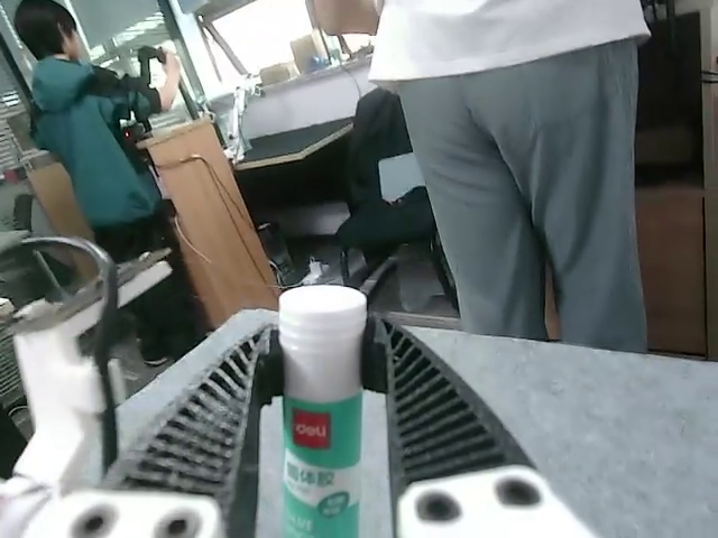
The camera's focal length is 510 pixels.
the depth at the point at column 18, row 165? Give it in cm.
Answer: 217.0
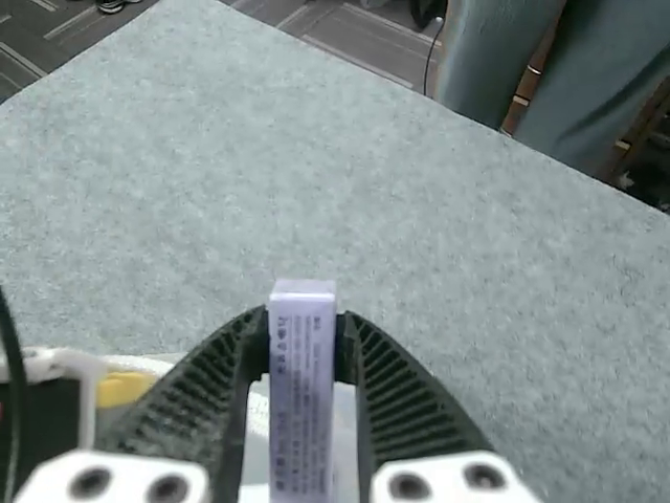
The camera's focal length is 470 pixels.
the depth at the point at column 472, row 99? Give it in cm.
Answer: 75.2
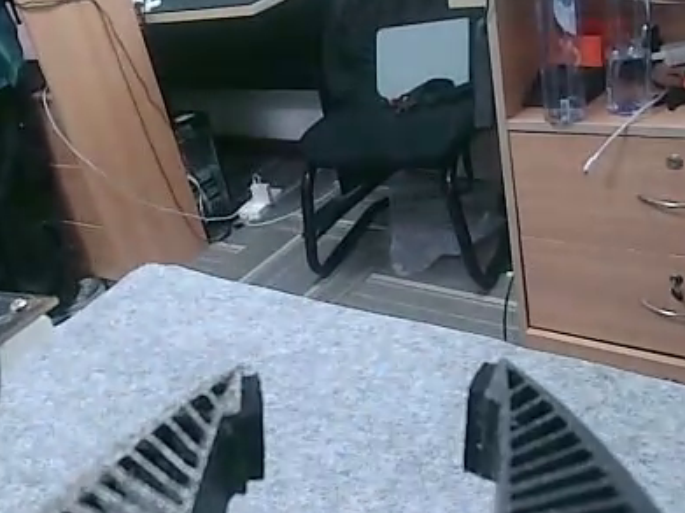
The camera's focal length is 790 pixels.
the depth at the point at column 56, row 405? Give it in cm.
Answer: 58.4
